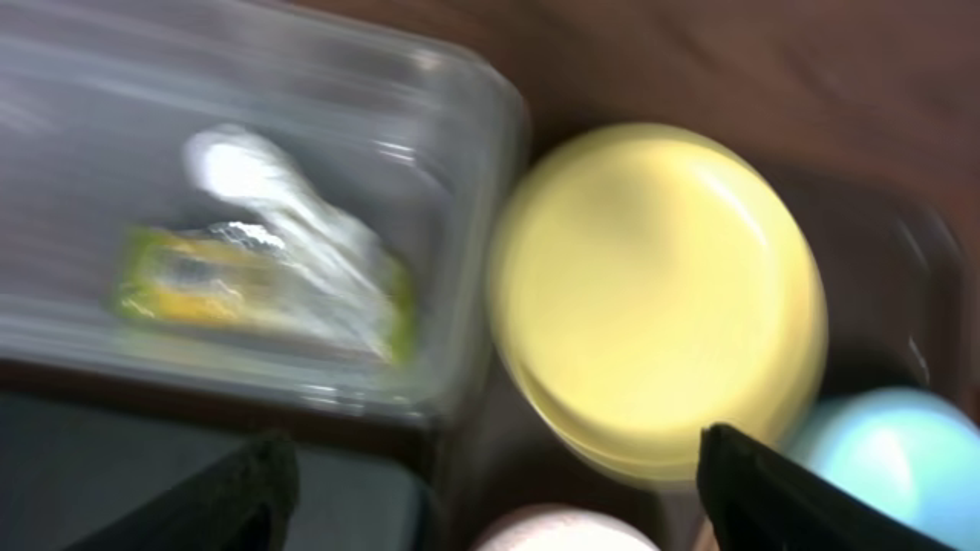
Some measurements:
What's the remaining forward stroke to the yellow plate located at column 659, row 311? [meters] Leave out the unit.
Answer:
0.178
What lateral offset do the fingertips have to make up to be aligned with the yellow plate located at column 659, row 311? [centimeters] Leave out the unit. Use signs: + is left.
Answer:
-9.6
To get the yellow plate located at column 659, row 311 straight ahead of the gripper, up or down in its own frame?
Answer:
down
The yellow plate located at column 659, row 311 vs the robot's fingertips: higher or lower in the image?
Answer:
higher
